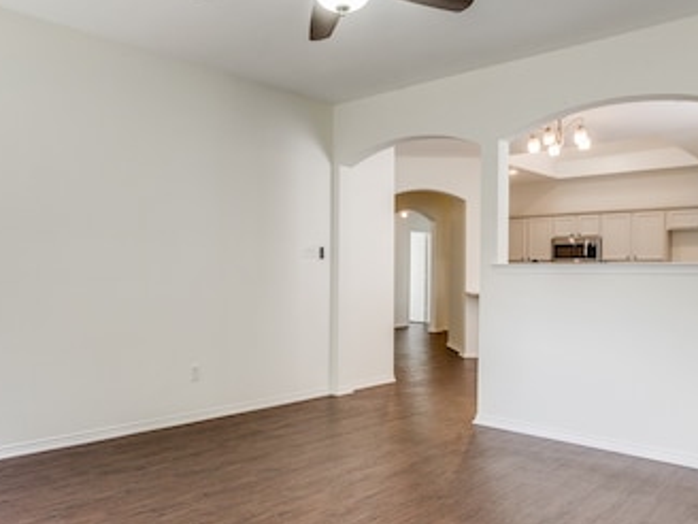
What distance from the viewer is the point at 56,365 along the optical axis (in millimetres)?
3742

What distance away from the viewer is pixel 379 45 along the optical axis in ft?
13.7

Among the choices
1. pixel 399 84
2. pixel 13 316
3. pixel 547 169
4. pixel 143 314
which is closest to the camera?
pixel 13 316

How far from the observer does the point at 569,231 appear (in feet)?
32.4

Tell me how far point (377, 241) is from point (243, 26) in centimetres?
285

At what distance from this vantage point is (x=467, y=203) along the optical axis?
28.4 ft

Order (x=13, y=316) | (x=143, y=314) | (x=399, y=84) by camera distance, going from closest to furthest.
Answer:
(x=13, y=316)
(x=143, y=314)
(x=399, y=84)

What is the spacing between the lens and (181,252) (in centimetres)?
448

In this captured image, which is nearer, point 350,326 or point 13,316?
point 13,316

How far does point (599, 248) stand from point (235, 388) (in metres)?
6.83

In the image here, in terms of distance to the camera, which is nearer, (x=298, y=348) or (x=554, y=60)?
(x=554, y=60)

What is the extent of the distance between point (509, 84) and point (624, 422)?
8.47ft

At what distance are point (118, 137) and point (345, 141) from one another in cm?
227

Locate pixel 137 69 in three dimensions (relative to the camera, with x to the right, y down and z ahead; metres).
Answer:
(-1.58, -1.42, 4.21)

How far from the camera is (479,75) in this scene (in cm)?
475

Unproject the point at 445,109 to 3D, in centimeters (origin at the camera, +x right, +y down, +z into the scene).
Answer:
(79, -126, 496)

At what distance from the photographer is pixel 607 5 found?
360cm

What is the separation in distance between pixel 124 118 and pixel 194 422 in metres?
2.38

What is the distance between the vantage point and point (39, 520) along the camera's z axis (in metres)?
2.66

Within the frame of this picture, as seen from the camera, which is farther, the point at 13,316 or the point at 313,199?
the point at 313,199

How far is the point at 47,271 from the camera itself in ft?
12.2

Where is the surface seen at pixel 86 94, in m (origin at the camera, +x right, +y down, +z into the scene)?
(-1.83, -1.15, 3.93)

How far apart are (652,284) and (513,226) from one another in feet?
22.7
